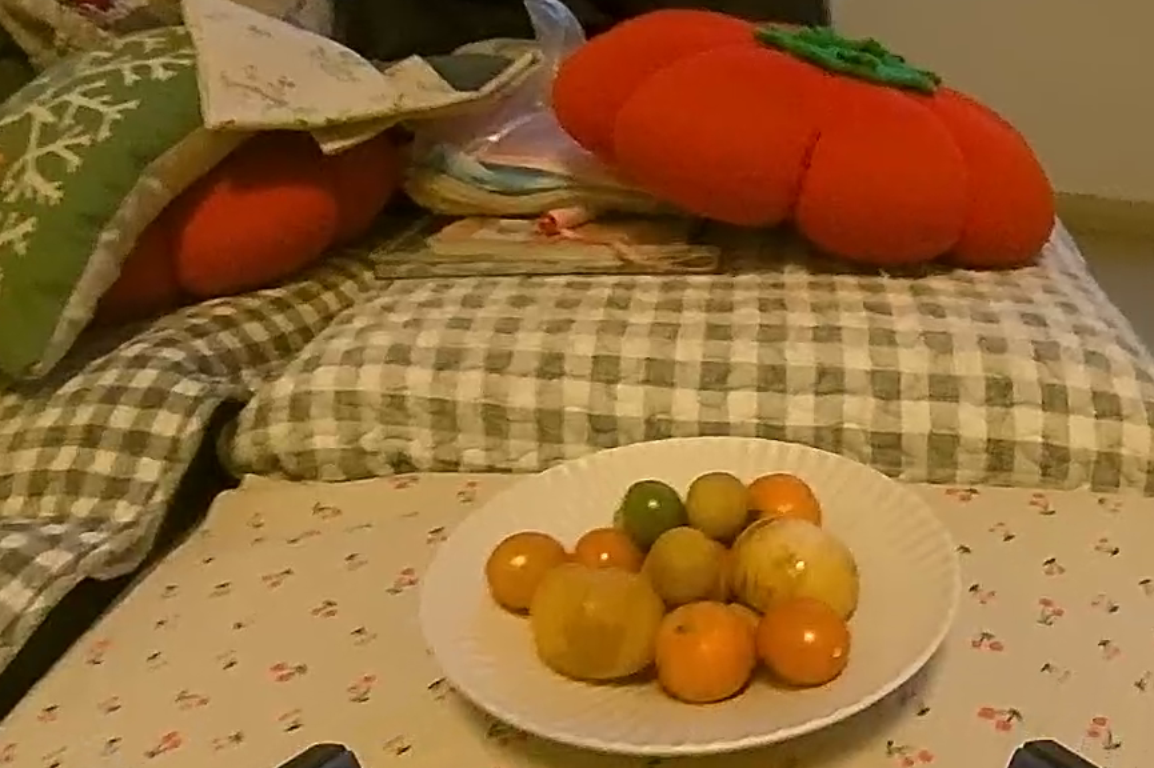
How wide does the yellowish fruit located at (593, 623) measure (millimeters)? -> Roughly 47mm
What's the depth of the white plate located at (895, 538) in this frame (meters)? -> Roughly 0.411m
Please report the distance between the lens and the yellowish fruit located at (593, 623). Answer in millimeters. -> Roughly 355mm
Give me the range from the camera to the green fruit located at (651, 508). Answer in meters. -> Roughly 0.406m
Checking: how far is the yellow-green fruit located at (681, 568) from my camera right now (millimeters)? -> Roughly 365mm
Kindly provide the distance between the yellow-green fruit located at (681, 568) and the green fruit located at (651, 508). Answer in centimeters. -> Roughly 4.8cm
